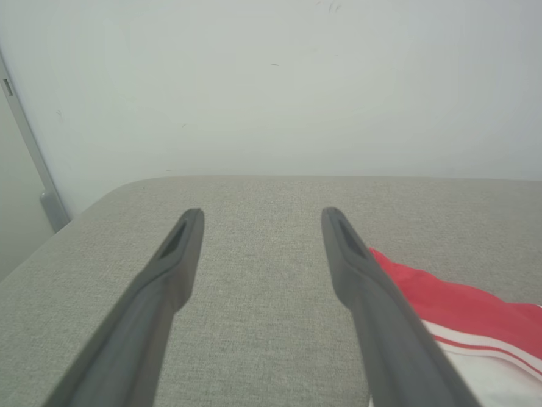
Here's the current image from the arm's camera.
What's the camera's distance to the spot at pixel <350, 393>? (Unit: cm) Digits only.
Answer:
20
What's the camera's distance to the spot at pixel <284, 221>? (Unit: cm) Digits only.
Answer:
37
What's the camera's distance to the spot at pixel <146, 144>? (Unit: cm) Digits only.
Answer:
70
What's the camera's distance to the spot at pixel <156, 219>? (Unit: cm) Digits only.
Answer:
40
